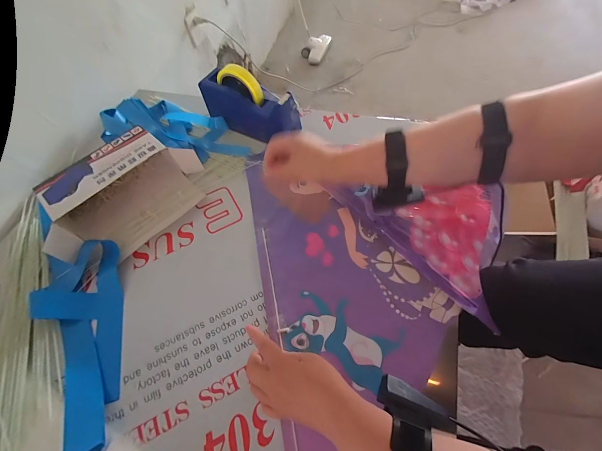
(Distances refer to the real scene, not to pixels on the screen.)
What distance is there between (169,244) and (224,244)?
9.8 cm

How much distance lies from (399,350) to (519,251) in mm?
767

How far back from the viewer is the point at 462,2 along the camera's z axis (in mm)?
1589

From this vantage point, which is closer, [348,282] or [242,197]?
[348,282]

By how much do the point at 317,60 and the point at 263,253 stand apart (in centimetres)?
135.2

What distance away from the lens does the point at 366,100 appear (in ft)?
4.401

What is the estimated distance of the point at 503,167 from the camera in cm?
32.1

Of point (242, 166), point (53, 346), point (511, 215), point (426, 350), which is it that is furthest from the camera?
point (511, 215)

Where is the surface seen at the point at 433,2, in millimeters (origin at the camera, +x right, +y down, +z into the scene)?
(781, -1317, 1636)

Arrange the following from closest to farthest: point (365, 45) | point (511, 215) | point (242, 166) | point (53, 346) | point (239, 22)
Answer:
point (53, 346) < point (242, 166) < point (511, 215) < point (239, 22) < point (365, 45)

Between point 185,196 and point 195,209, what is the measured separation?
0.032m

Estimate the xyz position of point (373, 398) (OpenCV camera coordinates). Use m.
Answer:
(0.089, 0.214, 0.343)

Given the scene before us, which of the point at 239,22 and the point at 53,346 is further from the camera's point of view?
the point at 239,22

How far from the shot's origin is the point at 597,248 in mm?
825

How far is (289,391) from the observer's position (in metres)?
0.310

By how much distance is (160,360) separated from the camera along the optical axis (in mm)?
391

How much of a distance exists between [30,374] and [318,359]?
0.404 m

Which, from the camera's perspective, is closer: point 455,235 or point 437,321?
point 437,321

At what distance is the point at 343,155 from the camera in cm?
38.3

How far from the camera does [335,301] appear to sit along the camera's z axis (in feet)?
1.355

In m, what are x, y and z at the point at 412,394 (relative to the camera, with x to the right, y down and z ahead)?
(0.123, 0.187, 0.305)

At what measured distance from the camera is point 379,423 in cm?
27.3

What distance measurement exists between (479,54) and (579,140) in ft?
5.347
